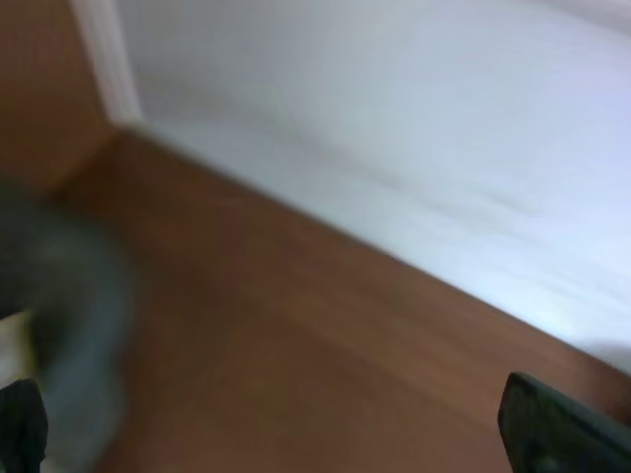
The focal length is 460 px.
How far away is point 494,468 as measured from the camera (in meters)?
0.52

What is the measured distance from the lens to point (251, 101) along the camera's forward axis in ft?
1.85

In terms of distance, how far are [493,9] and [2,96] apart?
1.695 ft

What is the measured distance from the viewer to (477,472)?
1.685 feet

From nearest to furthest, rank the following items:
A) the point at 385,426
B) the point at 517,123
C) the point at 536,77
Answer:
the point at 536,77 → the point at 517,123 → the point at 385,426

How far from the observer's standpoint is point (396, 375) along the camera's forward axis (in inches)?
21.97

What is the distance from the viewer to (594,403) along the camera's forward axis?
578 millimetres

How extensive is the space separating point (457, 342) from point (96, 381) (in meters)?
0.43

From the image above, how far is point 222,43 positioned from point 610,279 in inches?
19.73

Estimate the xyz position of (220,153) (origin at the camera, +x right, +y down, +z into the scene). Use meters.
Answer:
(-0.140, -0.121, 0.665)

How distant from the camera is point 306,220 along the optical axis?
0.66 m

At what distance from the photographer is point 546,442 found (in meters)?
0.08

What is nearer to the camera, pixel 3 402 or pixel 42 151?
pixel 3 402

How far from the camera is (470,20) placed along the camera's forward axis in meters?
0.39

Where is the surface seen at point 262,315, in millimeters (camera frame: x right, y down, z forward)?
(-67, 98, 571)

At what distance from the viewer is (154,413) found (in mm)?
488

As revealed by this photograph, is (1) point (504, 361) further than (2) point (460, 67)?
Yes

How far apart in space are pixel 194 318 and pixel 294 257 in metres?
0.15

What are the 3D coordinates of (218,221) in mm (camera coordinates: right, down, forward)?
(-136, -21, 636)

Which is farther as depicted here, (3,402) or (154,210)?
(154,210)

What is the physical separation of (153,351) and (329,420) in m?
0.22

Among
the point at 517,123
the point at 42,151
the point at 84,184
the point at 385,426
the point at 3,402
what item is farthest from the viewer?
the point at 84,184

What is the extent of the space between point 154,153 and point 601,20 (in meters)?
0.56
